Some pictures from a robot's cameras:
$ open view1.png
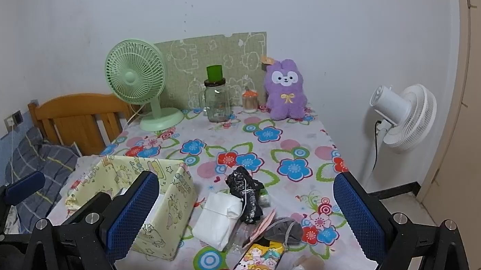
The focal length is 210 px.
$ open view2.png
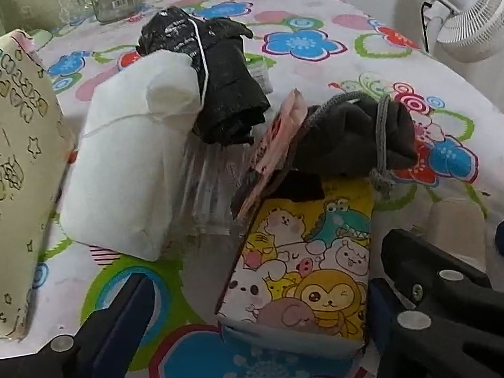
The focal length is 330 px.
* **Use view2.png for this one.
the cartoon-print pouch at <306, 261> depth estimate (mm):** 114
